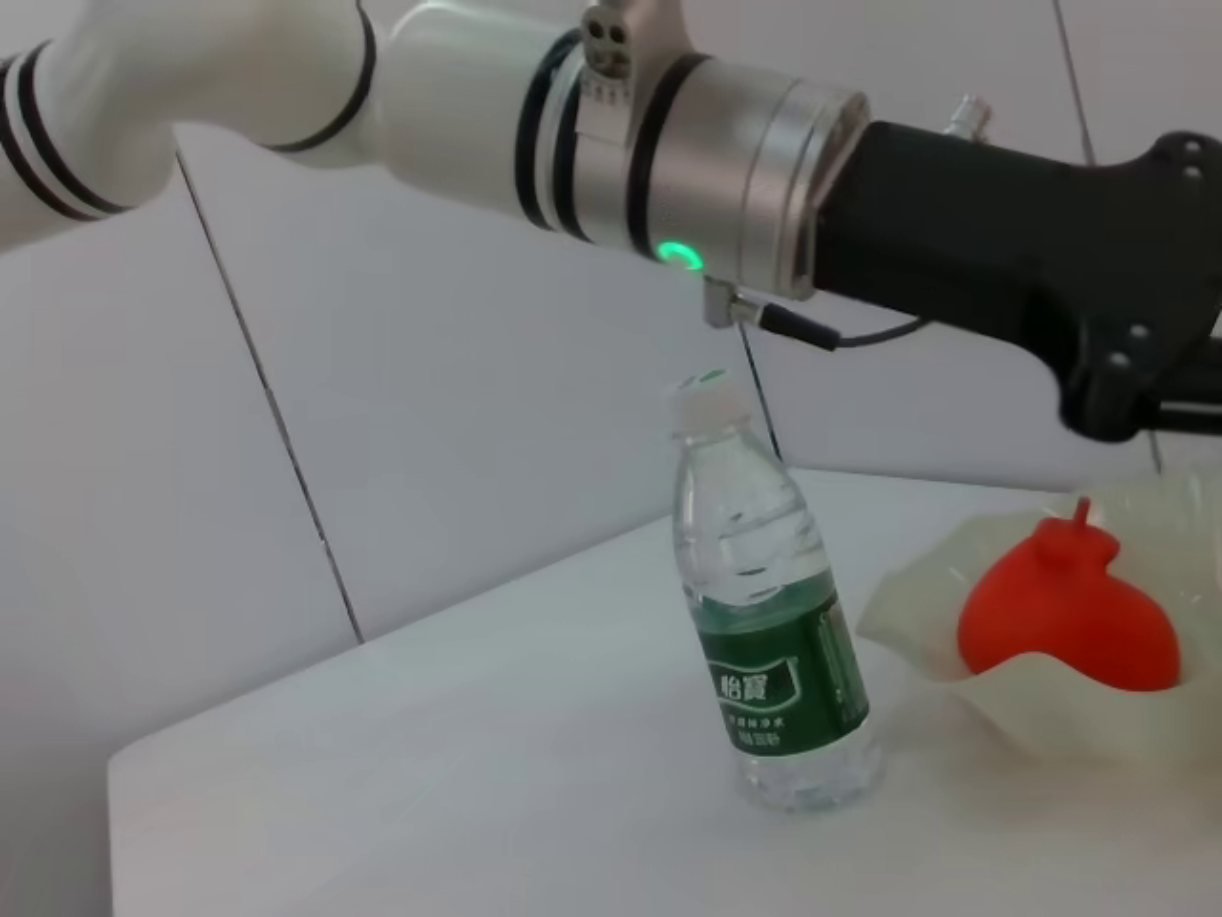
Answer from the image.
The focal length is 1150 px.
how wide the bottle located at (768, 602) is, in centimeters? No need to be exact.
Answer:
6 centimeters
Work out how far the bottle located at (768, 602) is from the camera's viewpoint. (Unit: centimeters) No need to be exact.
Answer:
45 centimeters
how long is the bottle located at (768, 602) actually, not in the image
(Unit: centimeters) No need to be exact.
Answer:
18 centimeters
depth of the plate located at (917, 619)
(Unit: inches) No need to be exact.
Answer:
20 inches
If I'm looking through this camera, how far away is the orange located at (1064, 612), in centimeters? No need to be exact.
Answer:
47 centimeters
